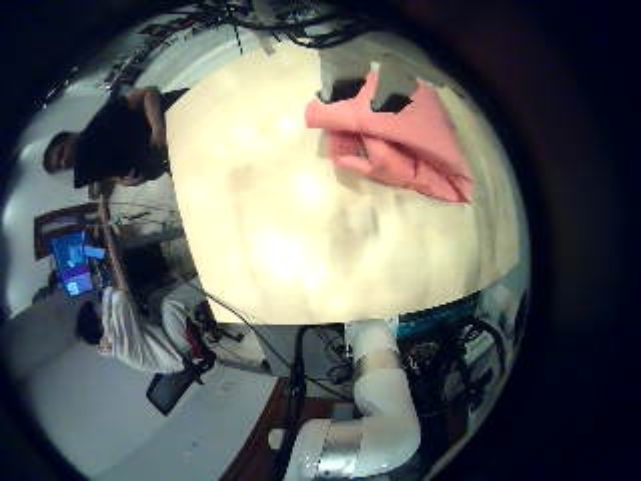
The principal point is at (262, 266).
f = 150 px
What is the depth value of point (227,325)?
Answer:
It's 1.575 meters away.
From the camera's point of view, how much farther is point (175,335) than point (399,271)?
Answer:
The gap is 0.695 meters.
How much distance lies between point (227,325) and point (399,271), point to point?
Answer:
It's about 1.635 meters.
